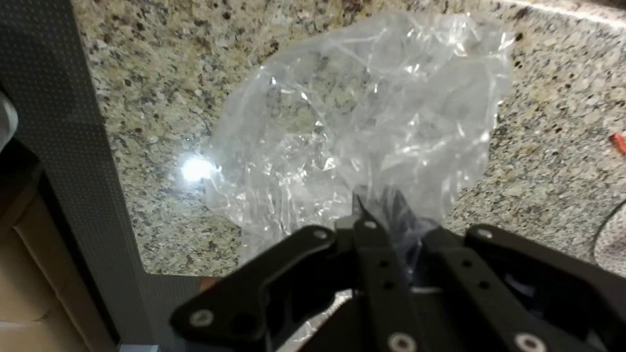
Query: So how far away from us is the surface at column 5, row 283 in this picture (cm)? Answer in a sentence.
Result: I'd say 157.3 centimetres.
Query: Looking at this photo, what's the depth of the surface at column 573, row 103 (cm)? Answer in a sentence.
Result: The surface at column 573, row 103 sits about 41.0 centimetres away.
Query: Could you figure out which of the surface at column 55, row 190 and the surface at column 604, row 113 is farther away? Tell me briefly.
Result: Probably the surface at column 55, row 190.
Query: Find the real distance, not the image one, between the surface at column 117, row 100 and the surface at column 604, row 113. (in cm) Tell me briefly.
Result: Somewhere around 55.1 centimetres.
Query: Tell me how far into the scene the surface at column 287, row 319 sits, measured from the camera. (in cm) Answer in a sentence.
Result: I'd estimate 10.9 centimetres.
